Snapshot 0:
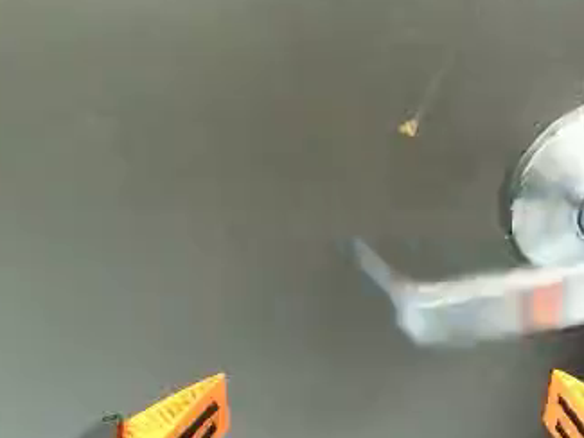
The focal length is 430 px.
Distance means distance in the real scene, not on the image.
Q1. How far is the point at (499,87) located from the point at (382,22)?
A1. ~45 mm

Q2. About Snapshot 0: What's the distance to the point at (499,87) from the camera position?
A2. ~146 mm

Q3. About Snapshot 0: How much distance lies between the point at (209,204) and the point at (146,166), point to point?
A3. ~26 mm

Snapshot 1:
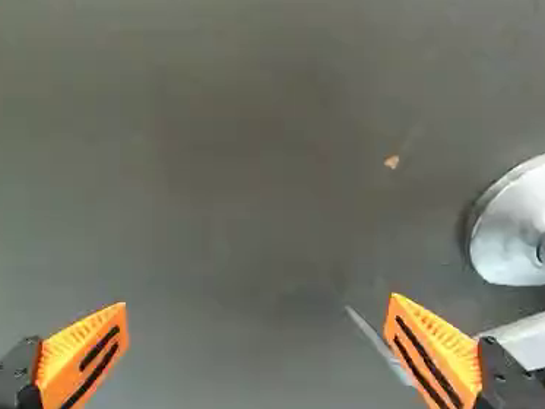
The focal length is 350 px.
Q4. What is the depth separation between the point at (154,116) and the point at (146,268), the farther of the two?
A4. ~44 mm

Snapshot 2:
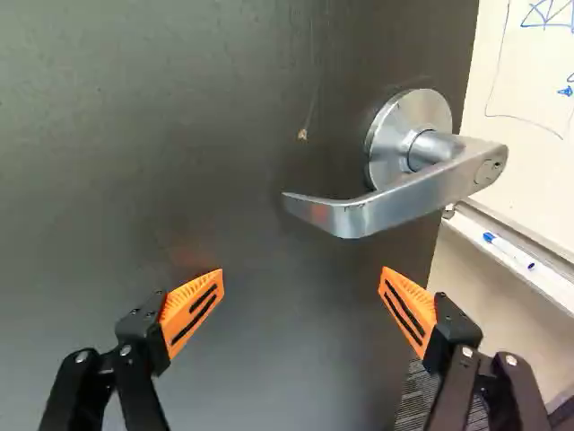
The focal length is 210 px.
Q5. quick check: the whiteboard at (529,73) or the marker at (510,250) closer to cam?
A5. The whiteboard

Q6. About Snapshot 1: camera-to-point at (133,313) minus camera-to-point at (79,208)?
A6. ~38 mm

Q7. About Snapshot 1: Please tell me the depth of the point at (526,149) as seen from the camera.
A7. ~184 mm

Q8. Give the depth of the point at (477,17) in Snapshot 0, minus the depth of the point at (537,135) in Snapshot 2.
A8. -278 mm

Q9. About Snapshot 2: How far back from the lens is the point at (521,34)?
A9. ~393 mm

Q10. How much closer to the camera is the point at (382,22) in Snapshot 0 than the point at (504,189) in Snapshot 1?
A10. 42 mm

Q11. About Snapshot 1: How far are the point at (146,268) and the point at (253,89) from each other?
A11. ~131 mm

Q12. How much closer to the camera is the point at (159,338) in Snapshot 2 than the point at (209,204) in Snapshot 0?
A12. 73 mm

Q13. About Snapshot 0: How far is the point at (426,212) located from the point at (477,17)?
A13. ~69 mm

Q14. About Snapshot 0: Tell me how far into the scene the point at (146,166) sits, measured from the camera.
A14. ~182 mm

